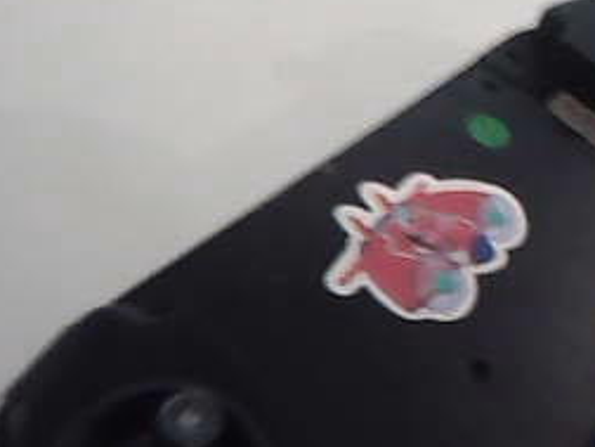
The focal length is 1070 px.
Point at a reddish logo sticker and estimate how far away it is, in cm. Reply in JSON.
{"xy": [423, 237], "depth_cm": 22.9}
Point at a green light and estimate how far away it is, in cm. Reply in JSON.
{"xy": [485, 128], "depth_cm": 25.7}
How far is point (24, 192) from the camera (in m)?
0.234
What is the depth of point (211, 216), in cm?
24.7
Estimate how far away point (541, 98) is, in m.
0.271
